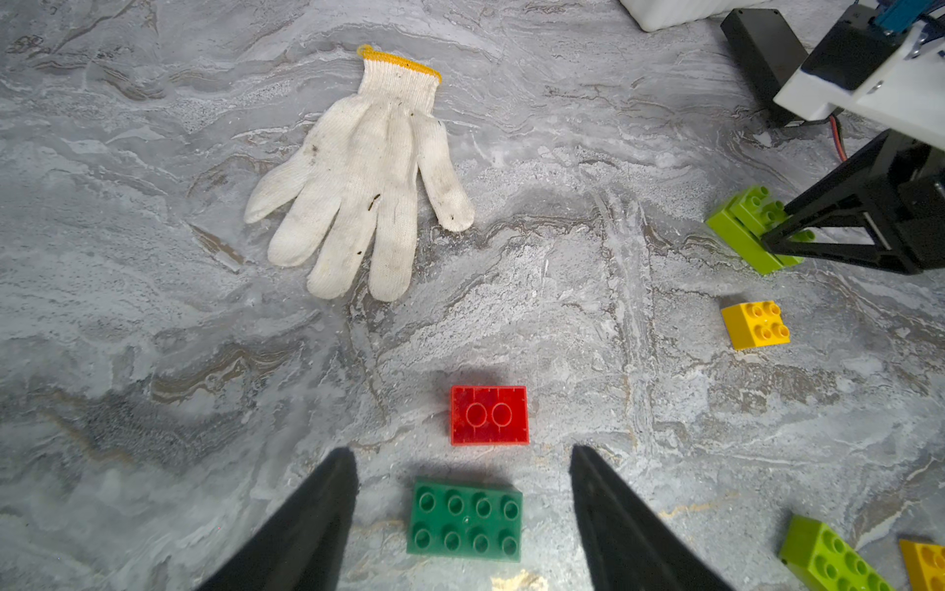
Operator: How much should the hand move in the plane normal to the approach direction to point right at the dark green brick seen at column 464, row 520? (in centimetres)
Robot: left: 0.1cm, down: 10.9cm
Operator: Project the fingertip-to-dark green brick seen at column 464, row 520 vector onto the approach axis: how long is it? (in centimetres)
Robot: 4.7cm
